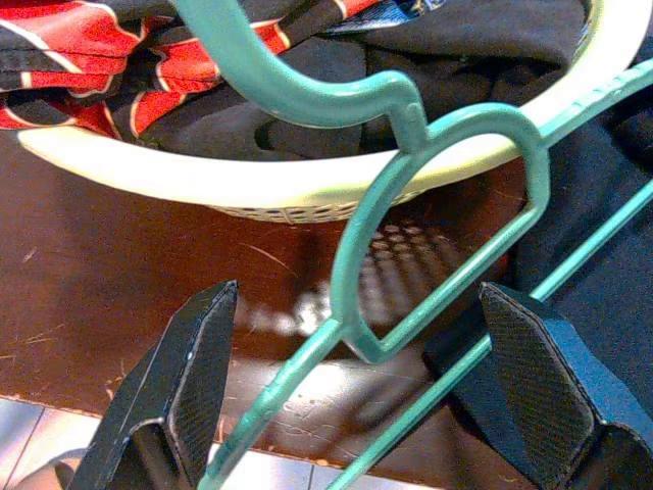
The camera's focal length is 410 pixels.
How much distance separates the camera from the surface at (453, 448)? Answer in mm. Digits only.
151
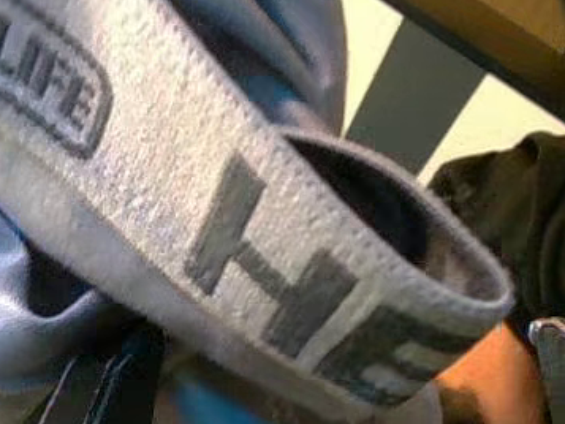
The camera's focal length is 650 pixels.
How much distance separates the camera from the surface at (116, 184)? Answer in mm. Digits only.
76
